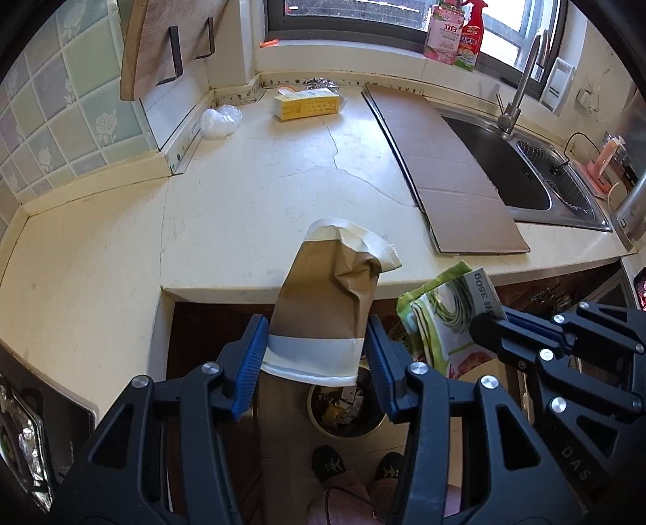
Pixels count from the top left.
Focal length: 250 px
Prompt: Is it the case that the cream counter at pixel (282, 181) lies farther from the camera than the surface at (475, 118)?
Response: no

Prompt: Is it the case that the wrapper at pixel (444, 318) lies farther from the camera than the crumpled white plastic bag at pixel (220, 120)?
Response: no

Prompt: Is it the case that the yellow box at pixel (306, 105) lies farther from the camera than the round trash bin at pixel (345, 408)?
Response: no

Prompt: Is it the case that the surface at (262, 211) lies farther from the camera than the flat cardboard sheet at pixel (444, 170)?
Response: no

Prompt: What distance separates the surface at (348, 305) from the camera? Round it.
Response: 11 centimetres from the camera.

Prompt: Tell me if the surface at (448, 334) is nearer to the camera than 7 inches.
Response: yes

